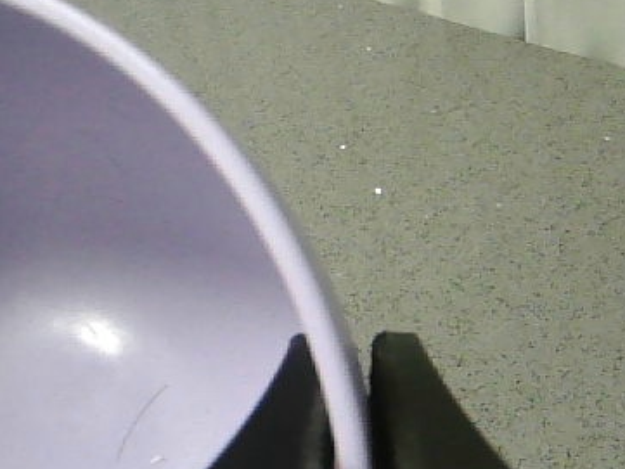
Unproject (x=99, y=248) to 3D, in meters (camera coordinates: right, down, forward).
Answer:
(-0.041, 0.003, 0.170)

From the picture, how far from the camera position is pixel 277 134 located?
32.93 inches

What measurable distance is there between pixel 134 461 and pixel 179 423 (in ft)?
0.039

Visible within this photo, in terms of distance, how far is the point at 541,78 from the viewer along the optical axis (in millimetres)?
818

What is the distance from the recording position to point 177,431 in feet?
0.554

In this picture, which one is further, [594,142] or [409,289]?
[594,142]

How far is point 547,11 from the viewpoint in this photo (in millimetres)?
824

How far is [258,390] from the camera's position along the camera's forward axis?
16.0 cm

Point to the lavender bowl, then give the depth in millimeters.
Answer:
[14,367], 178 millimeters

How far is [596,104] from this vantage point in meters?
0.774

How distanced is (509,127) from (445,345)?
25.4cm

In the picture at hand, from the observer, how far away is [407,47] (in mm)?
903

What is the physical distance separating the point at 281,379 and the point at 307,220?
2.009ft

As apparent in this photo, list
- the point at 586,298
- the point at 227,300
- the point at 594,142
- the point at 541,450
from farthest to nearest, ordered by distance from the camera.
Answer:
the point at 594,142 > the point at 586,298 > the point at 541,450 > the point at 227,300

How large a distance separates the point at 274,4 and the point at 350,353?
0.965m

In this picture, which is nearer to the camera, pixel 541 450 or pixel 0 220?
pixel 0 220

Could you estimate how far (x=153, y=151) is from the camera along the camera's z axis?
0.147 metres

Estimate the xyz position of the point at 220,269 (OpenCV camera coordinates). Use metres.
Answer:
(-0.016, 0.006, 0.157)
